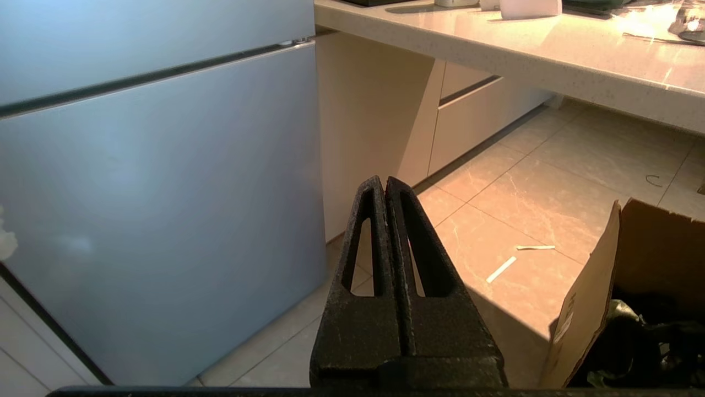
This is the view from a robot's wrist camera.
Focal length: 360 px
What depth would a depth sensor at the camera report for the fridge near (166, 192)? Use cm. Reply in plain English.
Answer:
Close to 62.3 cm.
Judging by depth only, is pixel (374, 122) nearer to the viewer than pixel (456, 73)? Answer yes or no.
Answer:
yes
Could you tell me how far apart the fridge near (166, 192) and pixel (420, 110) really are? Use cm. Reply in plain English.
Answer:
83.9 cm
Distance of pixel (119, 339) from the lens? Use cm. Reply in plain English.
Answer:
Roughly 69.6 cm from the viewpoint.
What's the z-distance of pixel (420, 110) from the camera? Use cm. Reply in plain English.
Answer:
The depth is 118.5 cm.
What's the depth of pixel (194, 68) in this frame? Use cm. Reply in plain English.
Answer:
Maybe 56.8 cm.
Check whether the distance from the camera to pixel (195, 25) is below 90 cm. Answer yes or no.
Answer:
yes
